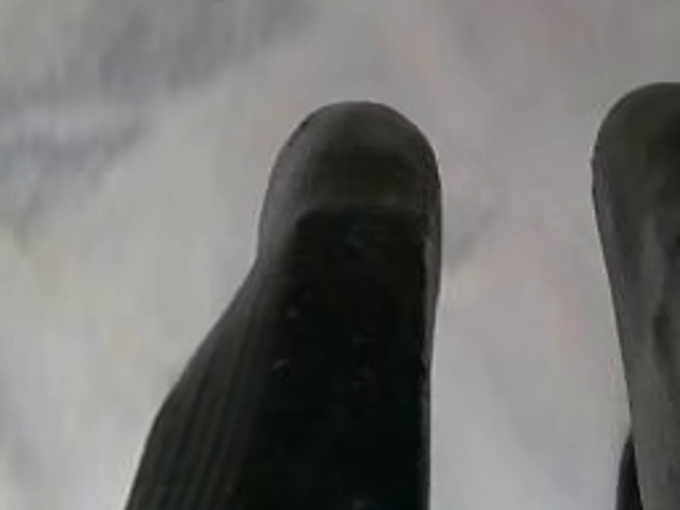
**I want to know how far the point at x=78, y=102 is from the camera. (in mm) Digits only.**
710

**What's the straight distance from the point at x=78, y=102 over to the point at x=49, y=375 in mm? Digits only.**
172

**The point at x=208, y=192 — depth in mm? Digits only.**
689

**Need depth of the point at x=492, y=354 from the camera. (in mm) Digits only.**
650

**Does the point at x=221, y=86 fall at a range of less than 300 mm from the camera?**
no

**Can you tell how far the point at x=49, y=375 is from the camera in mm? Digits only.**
716

